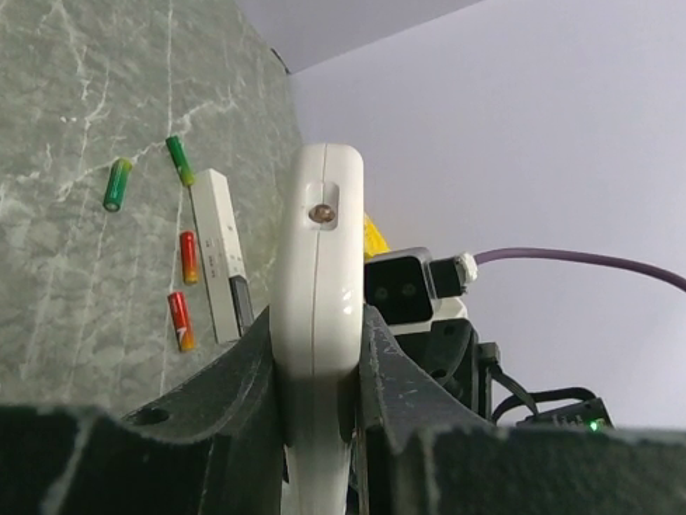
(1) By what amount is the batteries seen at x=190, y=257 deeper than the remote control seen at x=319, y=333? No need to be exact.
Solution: about 344 mm
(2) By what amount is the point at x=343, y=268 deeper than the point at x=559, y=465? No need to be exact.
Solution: about 66 mm
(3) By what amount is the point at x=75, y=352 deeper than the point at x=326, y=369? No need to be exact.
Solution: about 207 mm
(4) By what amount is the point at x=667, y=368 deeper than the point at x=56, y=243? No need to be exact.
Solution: about 414 mm
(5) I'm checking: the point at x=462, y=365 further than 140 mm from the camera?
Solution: yes
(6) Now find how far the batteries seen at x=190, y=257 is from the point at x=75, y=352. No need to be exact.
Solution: about 147 mm
